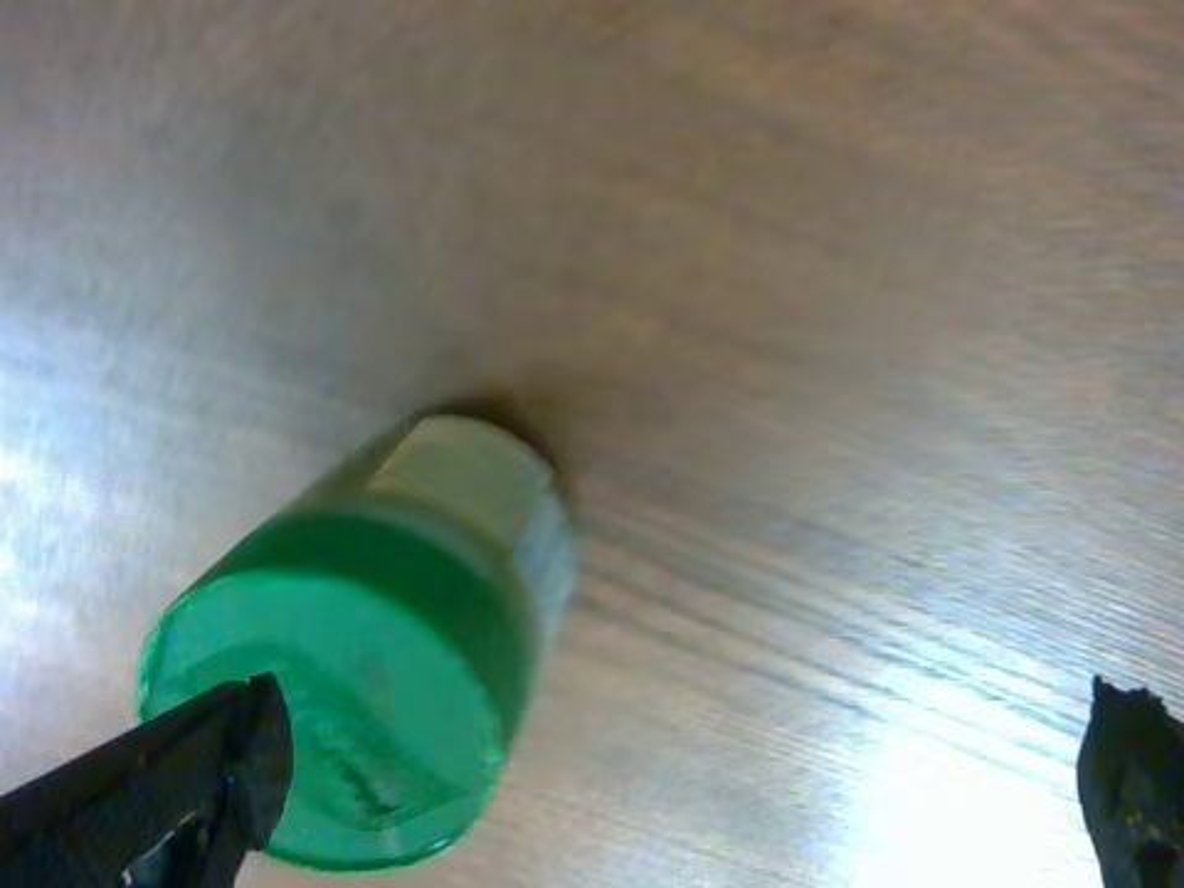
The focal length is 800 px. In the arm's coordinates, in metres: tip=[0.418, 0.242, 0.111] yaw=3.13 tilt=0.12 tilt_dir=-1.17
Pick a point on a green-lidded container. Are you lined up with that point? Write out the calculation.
Green-lidded container: pixel (388, 595)
Where the gripper would land: (688, 439)
Gap right in the image ≈ -0.047 m
Gap up in the image ≈ -0.003 m
Image right, in the arm's axes = (cos(yaw), sin(yaw)) = (cos(3.13), sin(3.13)) = (-1.000, 0.012)
Image up, in the arm's axes = (-sin(yaw), cos(yaw)) = (-0.012, -1.000)
Move = gap right × image right + gap up × image up = -0.047 × (-1.000, 0.012) + (-0.003) × (-0.012, -1.000) = (0.047, 0.002) m
Goal = tip + move = (0.418, 0.242) + (0.047, 0.002) = (0.465, 0.244) m
Length of the move = √(0.047² + 0.002²) = 0.047 m
Lined up (within 0.02 m)? 0.047 ≥ 0.02, so no
